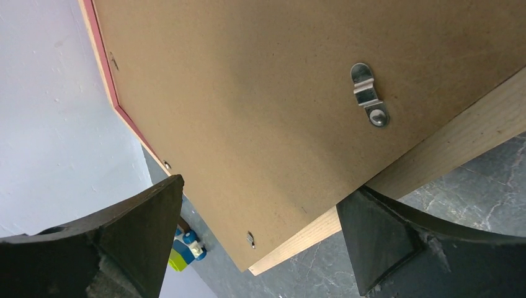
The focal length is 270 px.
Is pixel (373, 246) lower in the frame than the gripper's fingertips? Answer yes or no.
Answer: Yes.
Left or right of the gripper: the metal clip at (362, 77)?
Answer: From what I can see, right.
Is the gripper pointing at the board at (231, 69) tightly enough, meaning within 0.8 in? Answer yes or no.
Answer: No
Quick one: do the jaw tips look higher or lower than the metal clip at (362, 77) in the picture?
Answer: In the picture, the jaw tips appear lower than the metal clip at (362, 77).
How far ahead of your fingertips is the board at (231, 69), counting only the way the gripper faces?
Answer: About 0.06 m along the axis.
